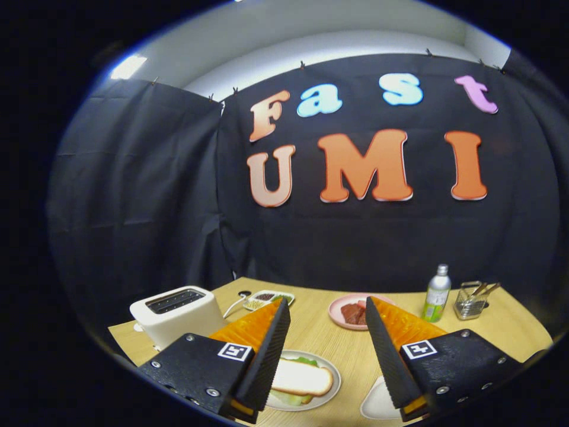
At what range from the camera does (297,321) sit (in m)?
0.488

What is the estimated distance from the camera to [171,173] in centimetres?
105.3

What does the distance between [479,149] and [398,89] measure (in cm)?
46.6

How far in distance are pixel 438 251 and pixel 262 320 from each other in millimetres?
725

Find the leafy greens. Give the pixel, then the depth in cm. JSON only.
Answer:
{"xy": [305, 361], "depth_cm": 28.4}

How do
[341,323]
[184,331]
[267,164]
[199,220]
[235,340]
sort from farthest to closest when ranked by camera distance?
[199,220] → [267,164] → [341,323] → [184,331] → [235,340]

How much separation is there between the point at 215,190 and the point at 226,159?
23.9 cm

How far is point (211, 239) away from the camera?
1163 millimetres

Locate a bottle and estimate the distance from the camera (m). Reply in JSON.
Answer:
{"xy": [436, 293], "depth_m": 0.309}

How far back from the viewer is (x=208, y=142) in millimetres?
1261

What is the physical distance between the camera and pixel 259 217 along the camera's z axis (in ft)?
3.486

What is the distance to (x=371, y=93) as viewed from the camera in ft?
2.158

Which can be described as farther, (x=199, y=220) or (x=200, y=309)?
(x=199, y=220)

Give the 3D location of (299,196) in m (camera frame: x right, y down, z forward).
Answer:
(0.068, -0.090, 0.894)

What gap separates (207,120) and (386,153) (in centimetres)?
131.5

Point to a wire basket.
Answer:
[472, 302]

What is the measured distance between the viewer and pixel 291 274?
95.7cm

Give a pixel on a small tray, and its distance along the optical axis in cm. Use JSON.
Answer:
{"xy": [267, 298], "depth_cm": 63.2}

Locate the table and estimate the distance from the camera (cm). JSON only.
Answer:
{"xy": [328, 343], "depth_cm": 36.1}

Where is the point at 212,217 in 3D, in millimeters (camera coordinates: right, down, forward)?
(-470, 28, 1203)

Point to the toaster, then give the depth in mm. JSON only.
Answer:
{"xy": [177, 314], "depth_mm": 291}

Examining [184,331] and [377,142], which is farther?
[377,142]

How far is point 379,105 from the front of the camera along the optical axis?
64.4 centimetres
